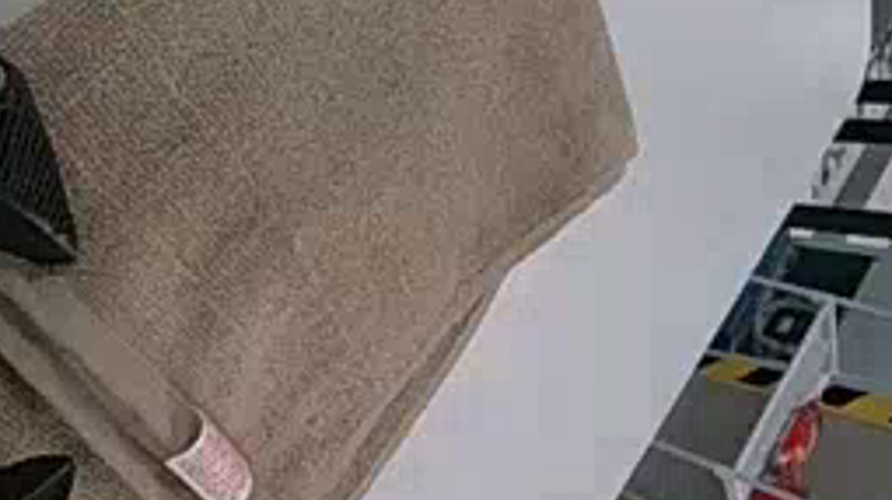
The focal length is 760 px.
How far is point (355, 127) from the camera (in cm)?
23.8
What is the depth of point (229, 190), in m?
0.21
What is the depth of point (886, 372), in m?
1.96
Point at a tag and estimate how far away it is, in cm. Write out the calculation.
Location: (211, 466)
Edges: (192, 492), (234, 445)
Size in pixels = sqrt((234 - 192)^2 + (492 - 445)^2) = 63 px
Physical size: about 1.8 cm
Distance = focal length * physical size / size in pixels = 760 * 1.8 / 63 = 21.7 cm
